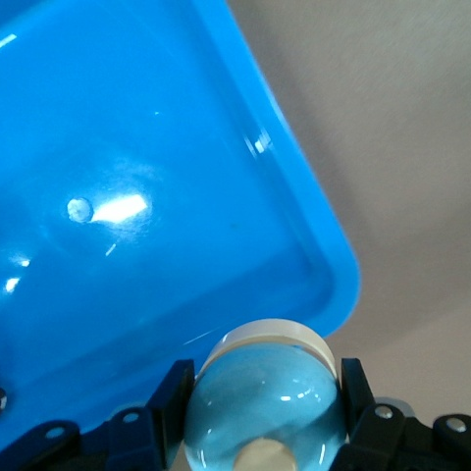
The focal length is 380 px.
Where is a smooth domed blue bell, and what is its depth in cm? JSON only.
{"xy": [264, 407], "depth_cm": 11.5}
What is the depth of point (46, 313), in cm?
25.1
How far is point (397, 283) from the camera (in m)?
0.244
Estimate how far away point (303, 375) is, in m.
0.122
